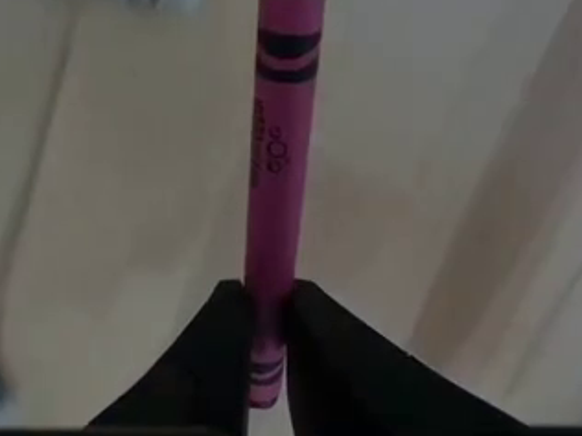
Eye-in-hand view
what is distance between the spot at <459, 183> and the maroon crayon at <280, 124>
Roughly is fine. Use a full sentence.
The 3D distance between the spot at <459, 183> and the maroon crayon at <280, 124> comes to 10 centimetres.
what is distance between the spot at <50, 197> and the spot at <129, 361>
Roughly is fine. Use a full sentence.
The 3D distance between the spot at <50, 197> and the spot at <129, 361> comes to 5 centimetres.
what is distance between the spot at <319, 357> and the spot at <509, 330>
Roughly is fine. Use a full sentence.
The 3D distance between the spot at <319, 357> and the spot at <509, 330> comes to 14 centimetres.
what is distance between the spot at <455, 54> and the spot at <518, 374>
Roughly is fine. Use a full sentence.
The 3D distance between the spot at <455, 54> and the spot at <518, 374> comes to 11 centimetres.
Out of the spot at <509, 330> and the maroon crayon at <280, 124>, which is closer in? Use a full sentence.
Looking at the spot at <509, 330> and the maroon crayon at <280, 124>, what sits nearer the lens is the maroon crayon at <280, 124>.
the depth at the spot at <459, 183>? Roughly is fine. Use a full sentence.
The z-distance from the camera to the spot at <459, 183> is 17 centimetres.
